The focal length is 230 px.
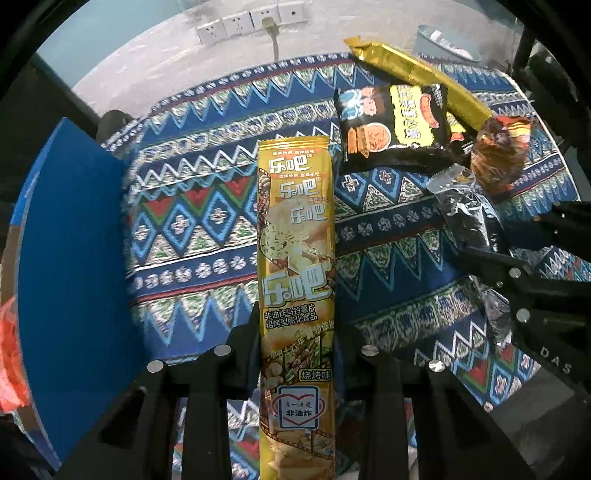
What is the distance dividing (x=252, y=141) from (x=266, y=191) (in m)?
0.099

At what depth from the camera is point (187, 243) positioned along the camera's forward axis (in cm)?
15.8

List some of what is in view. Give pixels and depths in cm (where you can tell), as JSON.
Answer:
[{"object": "long yellow potato-chip pack", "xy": [295, 258], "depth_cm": 9.9}, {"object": "blue box", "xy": [74, 277]}]

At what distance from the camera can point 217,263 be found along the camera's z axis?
0.510 ft

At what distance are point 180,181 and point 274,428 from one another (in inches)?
7.46

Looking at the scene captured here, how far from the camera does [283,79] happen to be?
0.192 metres

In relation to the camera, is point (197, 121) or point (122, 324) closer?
point (122, 324)

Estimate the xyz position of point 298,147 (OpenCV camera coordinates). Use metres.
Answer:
(0.003, -0.058, 0.119)

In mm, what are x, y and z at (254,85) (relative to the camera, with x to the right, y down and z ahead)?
(-42, -174, 193)

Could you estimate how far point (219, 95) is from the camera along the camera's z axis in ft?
0.633

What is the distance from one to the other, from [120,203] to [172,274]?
0.399 ft

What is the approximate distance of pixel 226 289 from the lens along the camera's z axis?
0.494 feet

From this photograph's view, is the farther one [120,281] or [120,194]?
[120,194]

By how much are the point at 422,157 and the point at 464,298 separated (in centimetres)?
11.2

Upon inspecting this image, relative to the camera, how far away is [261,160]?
0.118 m

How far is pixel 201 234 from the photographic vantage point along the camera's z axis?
0.161 metres

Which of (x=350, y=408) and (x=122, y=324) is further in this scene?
(x=122, y=324)

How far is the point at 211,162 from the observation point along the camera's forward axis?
0.178m
